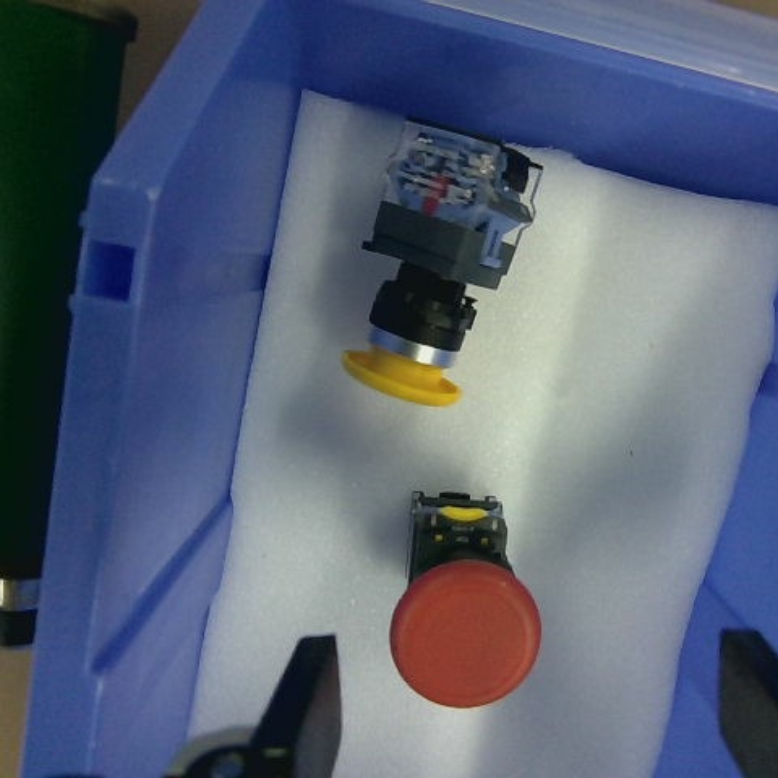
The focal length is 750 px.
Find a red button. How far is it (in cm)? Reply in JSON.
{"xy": [464, 624], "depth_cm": 18.8}
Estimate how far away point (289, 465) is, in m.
0.26
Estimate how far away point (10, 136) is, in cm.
19.7
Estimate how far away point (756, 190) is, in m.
0.25
